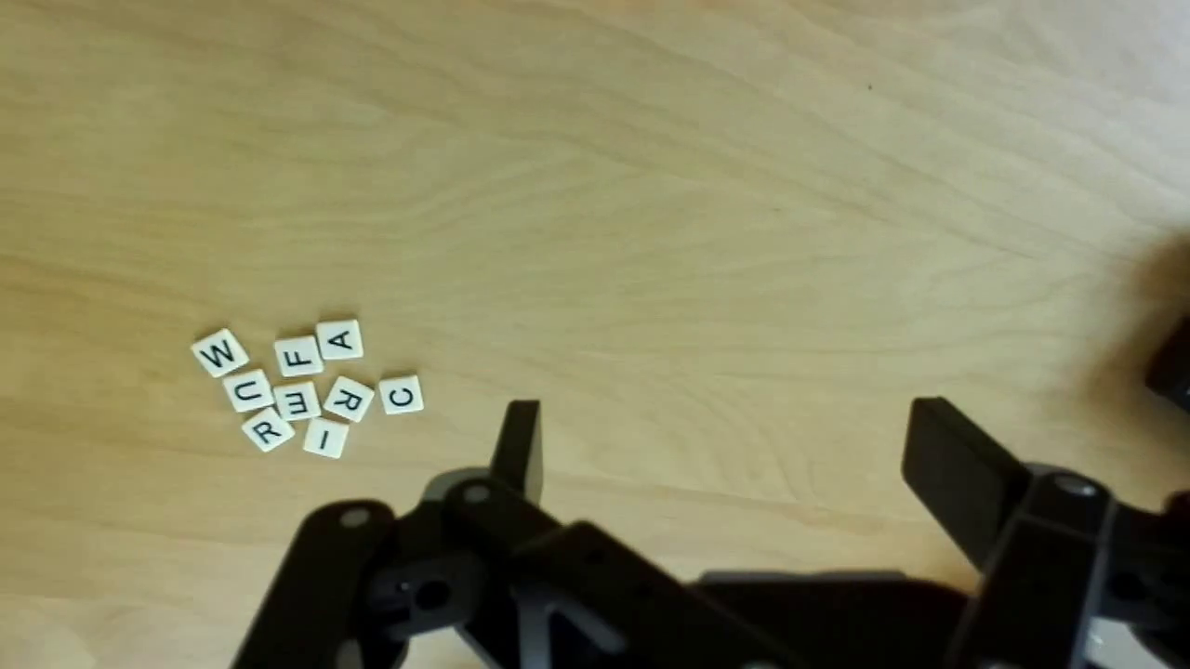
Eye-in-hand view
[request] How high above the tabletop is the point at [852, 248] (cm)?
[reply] 0.0 cm
